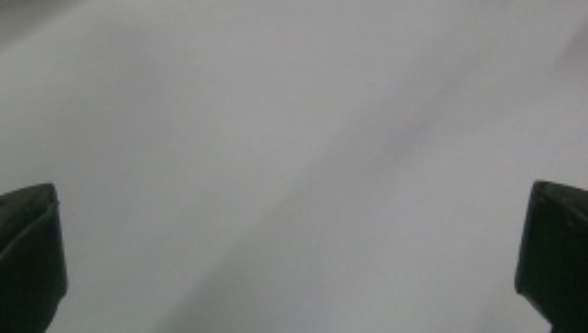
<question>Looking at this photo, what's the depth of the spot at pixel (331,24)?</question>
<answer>approx. 228mm</answer>
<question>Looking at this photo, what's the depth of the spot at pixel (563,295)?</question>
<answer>approx. 77mm</answer>
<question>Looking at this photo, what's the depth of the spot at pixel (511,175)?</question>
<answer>approx. 197mm</answer>
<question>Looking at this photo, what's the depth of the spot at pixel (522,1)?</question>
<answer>approx. 258mm</answer>
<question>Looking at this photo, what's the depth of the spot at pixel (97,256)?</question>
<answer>approx. 153mm</answer>
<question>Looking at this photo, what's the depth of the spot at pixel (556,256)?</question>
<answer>approx. 77mm</answer>
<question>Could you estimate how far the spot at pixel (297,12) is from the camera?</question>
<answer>approx. 229mm</answer>
